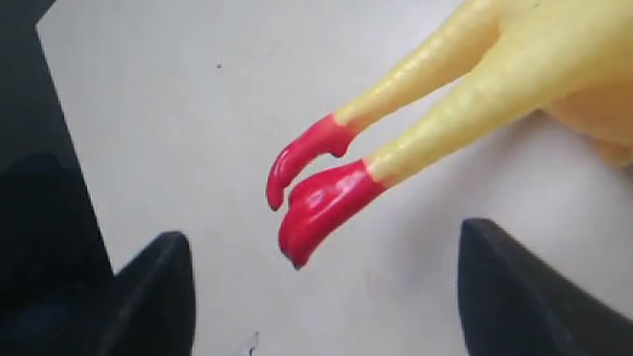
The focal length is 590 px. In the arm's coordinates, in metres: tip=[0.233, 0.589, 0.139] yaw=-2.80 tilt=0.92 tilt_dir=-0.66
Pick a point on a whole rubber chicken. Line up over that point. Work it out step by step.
Whole rubber chicken: at (575, 38)
Where the gripper would land: (529, 314)
Gap right in the image ≈ 0.045 m
Gap up in the image ≈ 0.065 m
Image right, in the arm's axes = (cos(yaw), sin(yaw)) = (cos(-2.80), sin(-2.80)) = (-0.942, -0.335)
Image up, in the arm's axes = (-sin(yaw), cos(yaw)) = (0.335, -0.942)
Move = gap right × image right + gap up × image up = 0.045 × (-0.942, -0.335) + 0.065 × (0.335, -0.942) = (-0.021, -0.076) m
Goal = tip + move = (0.233, 0.589) + (-0.021, -0.076) = (0.212, 0.513) m
Length of the move = √((-0.021)² + (-0.076)²) = 0.079 m
Lined up to begin with (within 0.02 m)? 0.079 ≥ 0.02, so no
